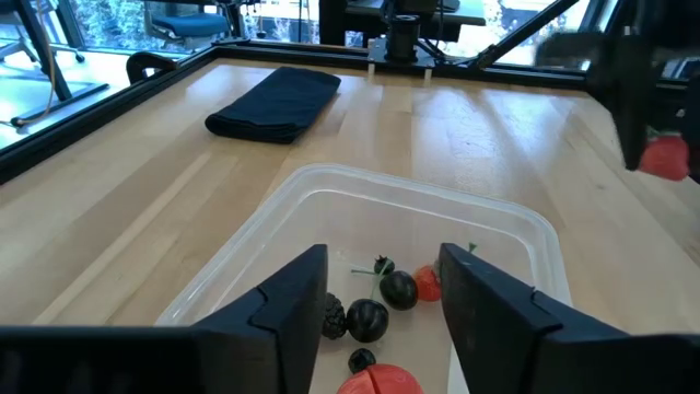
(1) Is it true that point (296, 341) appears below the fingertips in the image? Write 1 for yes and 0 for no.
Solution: 1
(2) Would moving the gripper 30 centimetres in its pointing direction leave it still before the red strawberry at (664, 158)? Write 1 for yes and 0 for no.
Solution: 0
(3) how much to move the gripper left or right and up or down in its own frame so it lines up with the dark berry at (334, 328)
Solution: left by 2.2 centimetres; down by 9.5 centimetres
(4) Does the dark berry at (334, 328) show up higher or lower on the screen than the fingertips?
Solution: lower
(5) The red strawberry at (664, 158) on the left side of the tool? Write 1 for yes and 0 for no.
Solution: 0
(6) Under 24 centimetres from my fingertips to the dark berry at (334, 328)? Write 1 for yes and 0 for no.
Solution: 1
